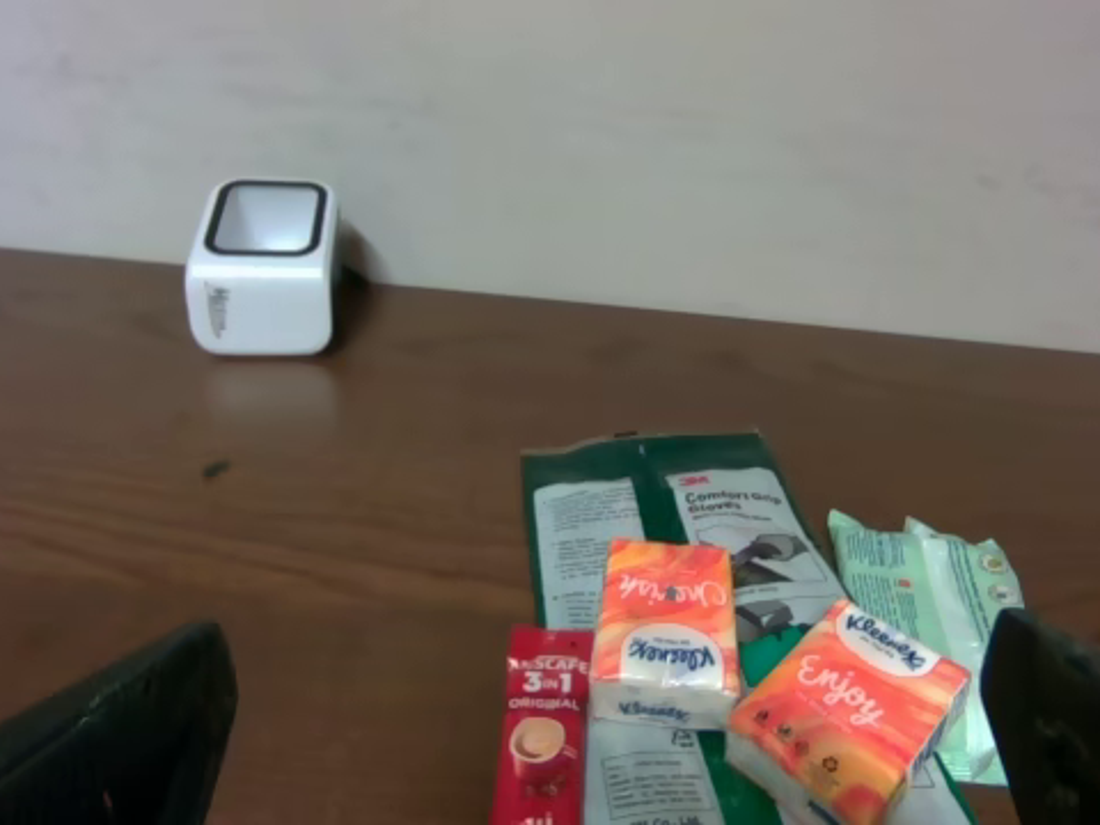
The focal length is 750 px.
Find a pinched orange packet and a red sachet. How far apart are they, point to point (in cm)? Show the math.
Pinched orange packet: at (839, 723), depth ≈ 23.7 cm
Red sachet: at (544, 729), depth ≈ 25.6 cm
Offset across the image ≈ 9.7 cm
Depth offset = 25.6 - 23.7 = 1.9 cm
Straight-line distance = √(offset across the image² + depth offset²) = √(9.7² + 1.9²) = 9.9 cm
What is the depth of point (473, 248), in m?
0.60
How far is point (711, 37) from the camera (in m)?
0.52
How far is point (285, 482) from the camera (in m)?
0.39
